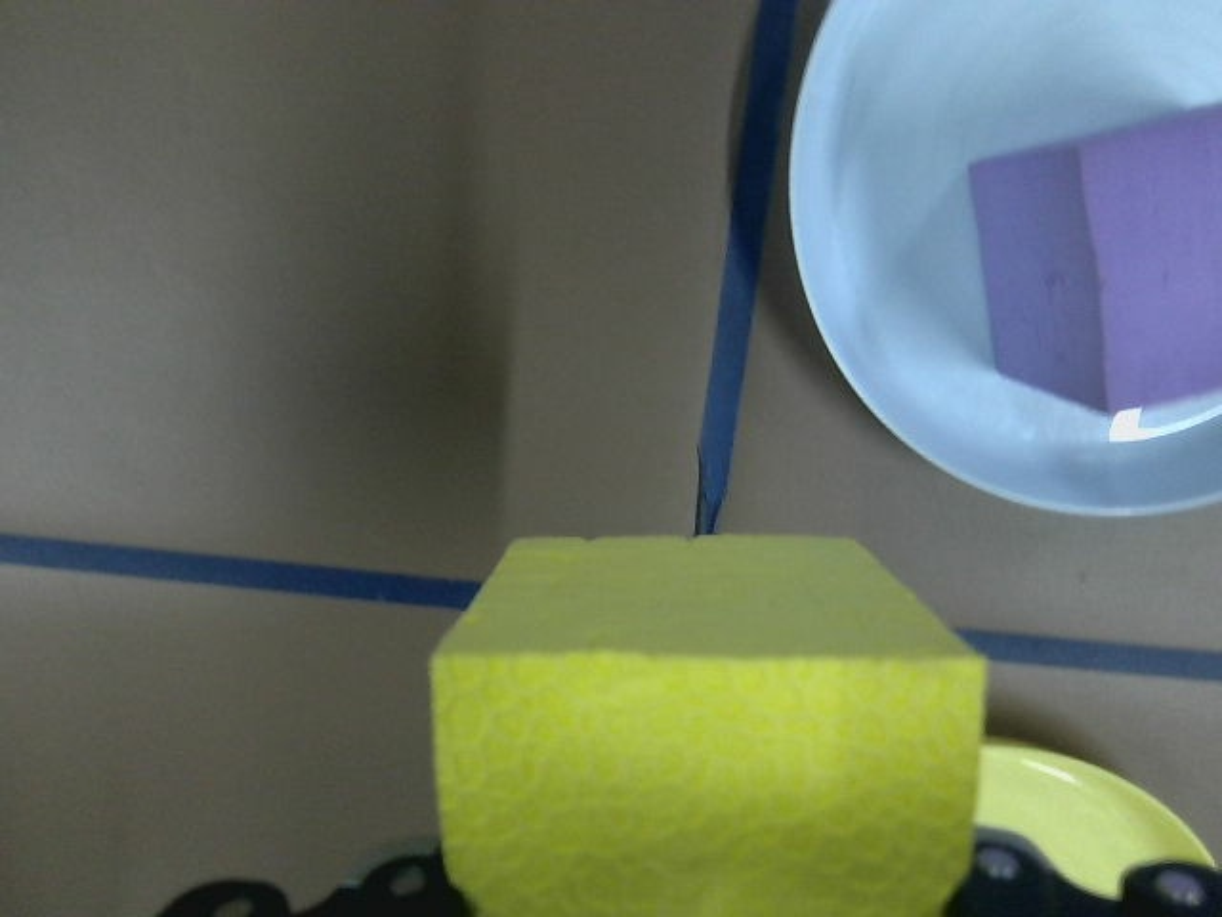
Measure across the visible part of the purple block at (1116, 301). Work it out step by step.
Real size ≈ 6.0 cm
Edge pixels: (1094, 136), (1130, 406)
Apparent size = √((1130 - 1094)² + (406 - 136)²) = 272 px
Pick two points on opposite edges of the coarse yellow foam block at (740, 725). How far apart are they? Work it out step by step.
Real size ≈ 6.6 cm
Edge pixels: (436, 725), (980, 725)
Apparent size = 980 - 436 = 544 px
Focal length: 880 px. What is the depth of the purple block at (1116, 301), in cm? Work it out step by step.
Distance from the camera = focal length · real size / apparent size = 880 · 6.0 / 272 = 19.4 cm
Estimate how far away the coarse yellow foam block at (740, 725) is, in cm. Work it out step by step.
Distance from the camera = focal length · real size / apparent size = 880 · 6.6 / 544 = 10.7 cm
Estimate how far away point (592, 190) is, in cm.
24.9
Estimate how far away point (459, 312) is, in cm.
25.8
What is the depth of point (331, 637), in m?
0.284
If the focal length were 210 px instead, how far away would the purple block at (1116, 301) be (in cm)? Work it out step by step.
Distance from the camera = focal length · real size / apparent size = 210 · 6.0 / 272 = 4.6 cm
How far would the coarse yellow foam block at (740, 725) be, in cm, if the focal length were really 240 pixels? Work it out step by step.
Distance from the camera = focal length · real size / apparent size = 240 · 6.6 / 544 = 2.9 cm
